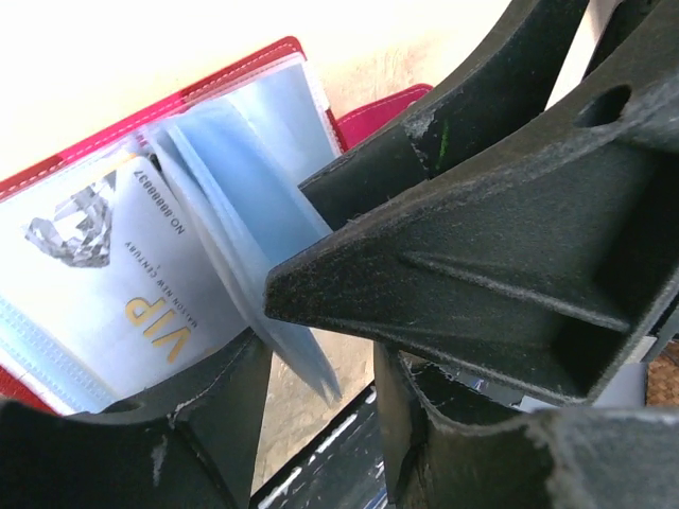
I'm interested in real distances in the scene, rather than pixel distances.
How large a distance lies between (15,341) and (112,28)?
4.02 inches

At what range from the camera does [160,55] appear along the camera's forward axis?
0.143 metres

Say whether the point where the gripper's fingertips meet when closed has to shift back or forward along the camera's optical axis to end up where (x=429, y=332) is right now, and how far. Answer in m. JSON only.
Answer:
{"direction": "back", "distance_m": 0.046}

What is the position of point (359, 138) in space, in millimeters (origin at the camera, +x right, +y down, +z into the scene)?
(7, -58, 201)

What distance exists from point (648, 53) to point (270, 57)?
138mm

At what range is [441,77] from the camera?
24.5cm

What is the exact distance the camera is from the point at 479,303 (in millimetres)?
97

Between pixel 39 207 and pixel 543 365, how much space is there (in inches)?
5.63

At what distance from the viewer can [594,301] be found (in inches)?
3.51

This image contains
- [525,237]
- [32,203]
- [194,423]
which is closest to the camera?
[194,423]

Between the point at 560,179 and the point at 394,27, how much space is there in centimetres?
17.1

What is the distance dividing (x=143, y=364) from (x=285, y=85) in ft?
0.399

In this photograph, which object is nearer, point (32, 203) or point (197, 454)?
point (197, 454)

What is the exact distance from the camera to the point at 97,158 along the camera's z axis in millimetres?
127

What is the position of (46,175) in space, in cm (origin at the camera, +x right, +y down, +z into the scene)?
(-9.1, -2.5, 12.4)

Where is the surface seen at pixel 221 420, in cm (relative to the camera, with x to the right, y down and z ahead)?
(-2.5, 3.3, 8.3)

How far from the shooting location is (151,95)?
14.3 cm

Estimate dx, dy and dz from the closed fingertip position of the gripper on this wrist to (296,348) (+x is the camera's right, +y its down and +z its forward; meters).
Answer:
(-0.008, 0.005, -0.011)

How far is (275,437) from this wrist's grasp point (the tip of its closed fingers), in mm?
82

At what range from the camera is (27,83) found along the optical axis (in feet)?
0.395

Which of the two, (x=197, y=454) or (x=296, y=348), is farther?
(x=296, y=348)

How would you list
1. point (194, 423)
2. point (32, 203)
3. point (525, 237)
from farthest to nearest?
point (32, 203) → point (525, 237) → point (194, 423)

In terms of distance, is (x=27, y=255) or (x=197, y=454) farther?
(x=27, y=255)

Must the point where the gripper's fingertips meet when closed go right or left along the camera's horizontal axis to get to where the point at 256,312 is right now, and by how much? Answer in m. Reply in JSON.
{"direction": "left", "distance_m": 0.020}

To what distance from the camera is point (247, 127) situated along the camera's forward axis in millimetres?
148

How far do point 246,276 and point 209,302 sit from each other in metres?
0.027

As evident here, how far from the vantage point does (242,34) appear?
0.530 feet
